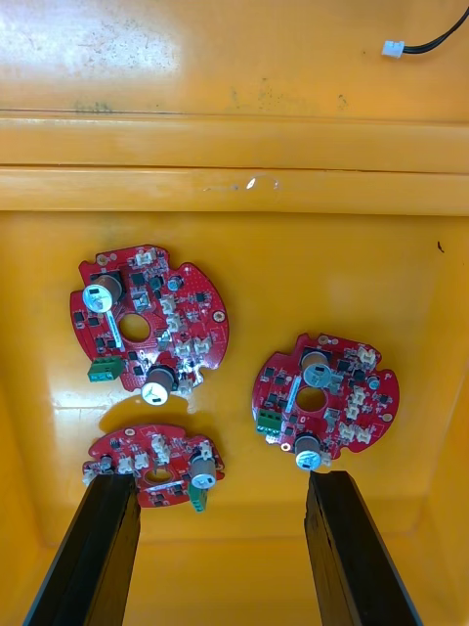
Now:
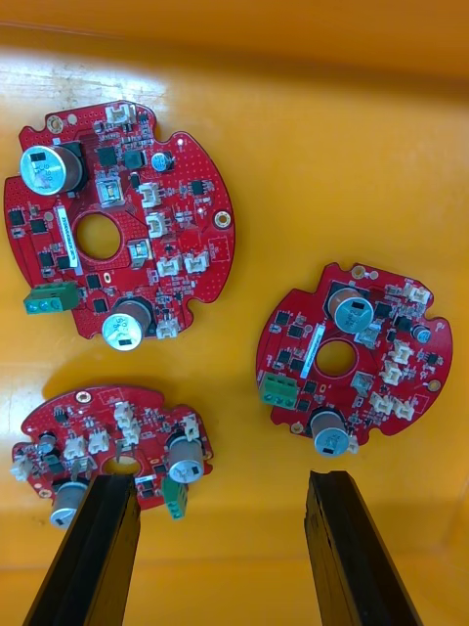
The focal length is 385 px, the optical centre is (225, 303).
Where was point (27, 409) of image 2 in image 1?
[92, 439]
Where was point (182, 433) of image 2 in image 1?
[200, 454]
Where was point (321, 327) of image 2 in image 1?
[298, 377]
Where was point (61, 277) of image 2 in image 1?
[110, 353]
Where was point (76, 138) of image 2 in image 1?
[116, 268]
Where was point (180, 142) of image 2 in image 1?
[186, 269]
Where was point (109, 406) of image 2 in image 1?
[148, 437]
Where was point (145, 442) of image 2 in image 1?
[174, 459]
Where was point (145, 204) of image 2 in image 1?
[165, 312]
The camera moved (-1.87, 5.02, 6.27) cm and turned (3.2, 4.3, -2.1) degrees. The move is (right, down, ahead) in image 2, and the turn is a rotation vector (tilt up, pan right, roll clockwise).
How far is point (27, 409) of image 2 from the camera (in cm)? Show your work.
Same point in image 1: (92, 439)
Lens distortion: small
With the camera's turn undone = (92, 439) rotated by (-3.2, -4.3, 2.1) degrees = (50, 462)
Parallax in y = 462 - 409 = 53 px
Pixels from centre = 462 - 303 = 159 px
Depth = (focal length * move down - pixels from centre * move ahead) / parallax = (385 * 5.02 - 159 * 6.27) / 53 = (1932.7 - 996.93) / 53 = 935.77 / 53 = 17.7 cm
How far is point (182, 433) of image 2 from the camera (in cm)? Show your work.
Same point in image 1: (200, 454)
Lens distortion: small
With the camera's turn undone = (200, 454) rotated by (-3.2, -4.3, 2.1) degrees = (164, 479)
Parallax in y = 479 - 433 = 46 px
Pixels from centre = 479 - 303 = 176 px
Depth = (focal length * move down - pixels from centre * move ahead) / parallax = (385 * 5.02 - 176 * 6.27) / 46 = (1932.7 - 1103.52) / 46 = 829.18 / 46 = 18.0 cm
